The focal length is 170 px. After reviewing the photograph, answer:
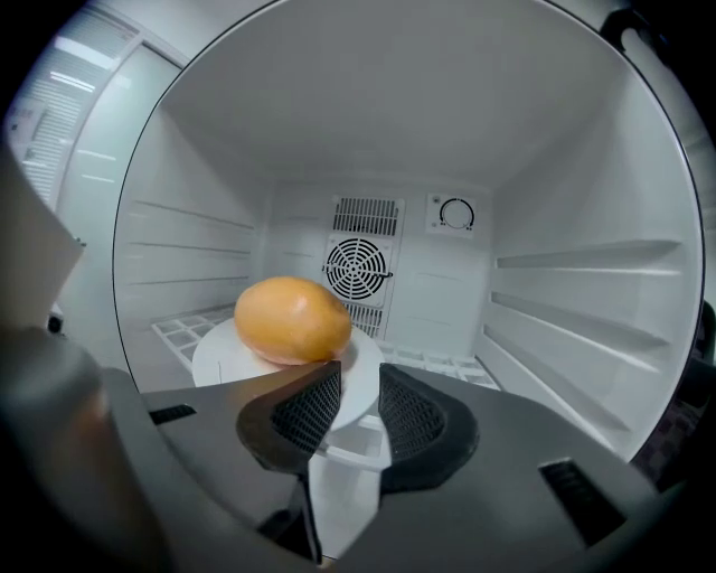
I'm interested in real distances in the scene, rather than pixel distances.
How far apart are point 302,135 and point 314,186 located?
0.095m

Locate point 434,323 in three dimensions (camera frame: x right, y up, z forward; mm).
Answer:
(97, -53, 209)

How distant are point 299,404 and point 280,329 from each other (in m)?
0.046

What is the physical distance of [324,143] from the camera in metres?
0.148

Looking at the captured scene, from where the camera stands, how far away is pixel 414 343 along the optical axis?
217 mm

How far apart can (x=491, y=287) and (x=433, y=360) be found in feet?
0.376

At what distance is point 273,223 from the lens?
0.827 ft

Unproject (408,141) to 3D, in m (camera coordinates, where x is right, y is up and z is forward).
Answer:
(0.046, 0.134, 0.128)

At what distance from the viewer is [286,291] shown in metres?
0.104

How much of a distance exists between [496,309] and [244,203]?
36.1 centimetres

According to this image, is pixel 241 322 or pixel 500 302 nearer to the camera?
pixel 241 322

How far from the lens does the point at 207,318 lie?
0.170 m

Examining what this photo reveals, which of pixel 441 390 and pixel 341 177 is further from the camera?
pixel 341 177

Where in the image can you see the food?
(293, 321)

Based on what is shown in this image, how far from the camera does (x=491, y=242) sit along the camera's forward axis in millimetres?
179

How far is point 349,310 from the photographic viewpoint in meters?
0.231

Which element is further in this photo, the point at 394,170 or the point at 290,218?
the point at 290,218

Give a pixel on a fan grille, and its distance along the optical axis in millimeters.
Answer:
(358, 270), 213 millimeters

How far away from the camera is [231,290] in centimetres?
21.8
